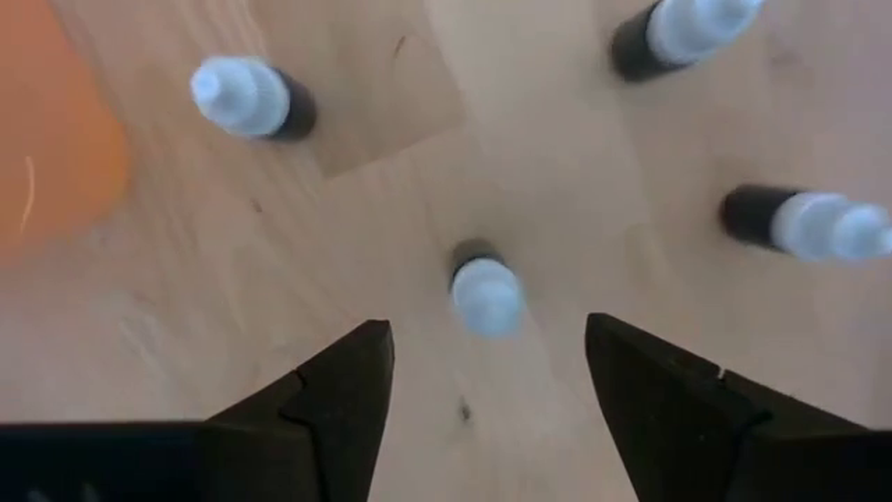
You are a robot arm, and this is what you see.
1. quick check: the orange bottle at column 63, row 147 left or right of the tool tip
left
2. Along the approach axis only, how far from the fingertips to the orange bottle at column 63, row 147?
approximately 0.037 metres
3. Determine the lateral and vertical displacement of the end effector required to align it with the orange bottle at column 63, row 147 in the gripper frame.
0.124 metres to the left, 0.039 metres up
